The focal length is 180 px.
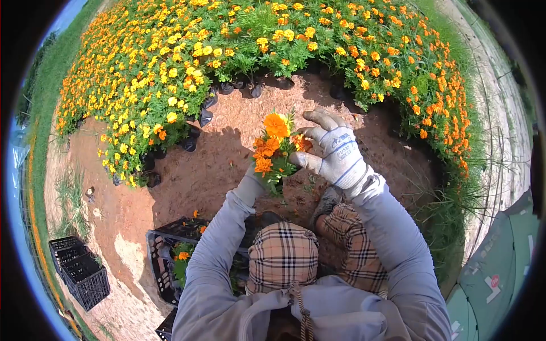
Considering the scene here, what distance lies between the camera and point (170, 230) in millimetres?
580

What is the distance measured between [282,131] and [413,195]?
0.887 meters

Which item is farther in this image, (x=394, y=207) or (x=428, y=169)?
(x=428, y=169)

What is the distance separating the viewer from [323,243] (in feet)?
2.474

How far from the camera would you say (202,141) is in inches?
30.65

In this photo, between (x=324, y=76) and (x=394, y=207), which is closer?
(x=394, y=207)

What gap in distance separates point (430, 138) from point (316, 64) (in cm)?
65.3

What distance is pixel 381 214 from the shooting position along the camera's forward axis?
0.776 ft

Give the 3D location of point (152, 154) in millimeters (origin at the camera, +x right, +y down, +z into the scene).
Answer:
(-617, -104, 710)

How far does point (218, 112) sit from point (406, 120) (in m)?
0.870

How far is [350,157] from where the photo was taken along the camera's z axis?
0.244 meters

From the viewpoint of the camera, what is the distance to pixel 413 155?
0.753 m

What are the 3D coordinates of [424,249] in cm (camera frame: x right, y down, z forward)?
(27.0, 13.6, 21.1)

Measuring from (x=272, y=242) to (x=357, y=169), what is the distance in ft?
0.645

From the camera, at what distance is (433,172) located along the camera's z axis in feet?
2.303

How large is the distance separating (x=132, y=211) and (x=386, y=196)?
121.7 cm

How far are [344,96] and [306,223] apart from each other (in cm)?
60.3

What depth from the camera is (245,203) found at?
1.168 ft

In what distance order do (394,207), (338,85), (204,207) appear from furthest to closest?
(204,207) > (338,85) > (394,207)

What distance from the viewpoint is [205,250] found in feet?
1.050

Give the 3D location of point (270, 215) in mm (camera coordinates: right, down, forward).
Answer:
(-23, 165, 699)

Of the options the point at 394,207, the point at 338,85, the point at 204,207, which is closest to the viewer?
the point at 394,207
